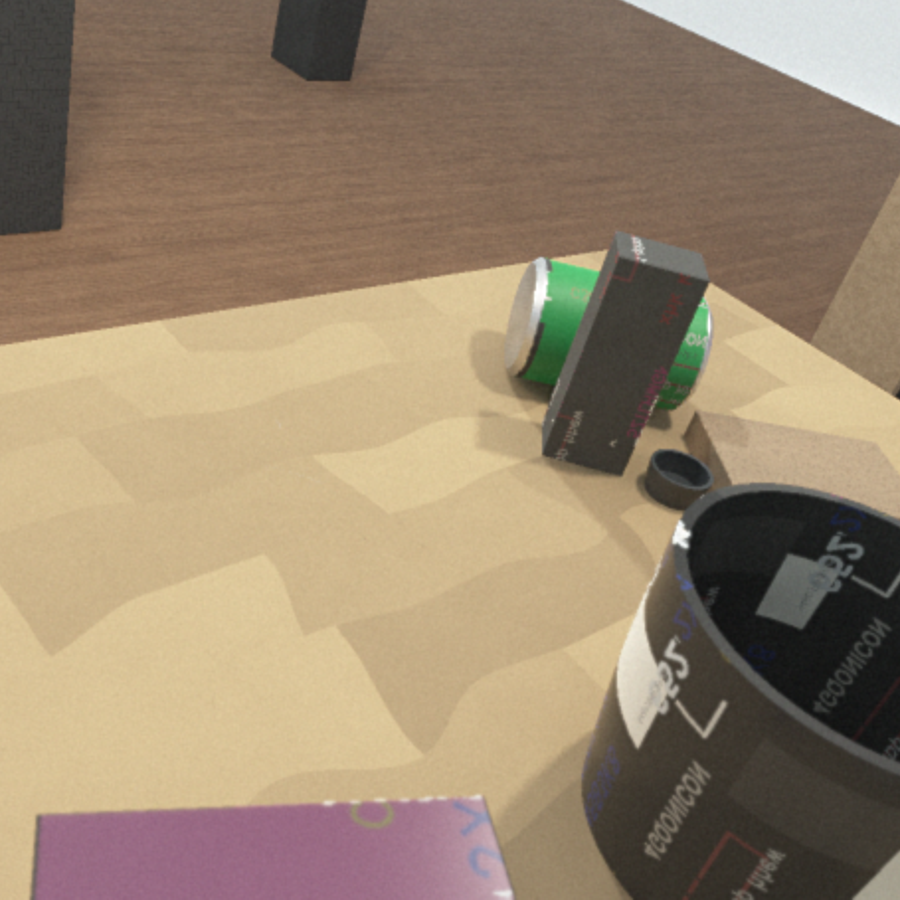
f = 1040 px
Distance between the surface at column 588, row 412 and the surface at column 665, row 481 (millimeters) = 56
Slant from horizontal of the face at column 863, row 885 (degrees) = 86
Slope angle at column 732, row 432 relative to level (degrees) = 0
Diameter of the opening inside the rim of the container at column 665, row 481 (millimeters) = 32
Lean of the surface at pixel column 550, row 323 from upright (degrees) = 26
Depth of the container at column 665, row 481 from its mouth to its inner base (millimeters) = 13
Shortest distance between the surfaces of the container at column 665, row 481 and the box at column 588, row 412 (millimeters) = 11
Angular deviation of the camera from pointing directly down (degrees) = 56
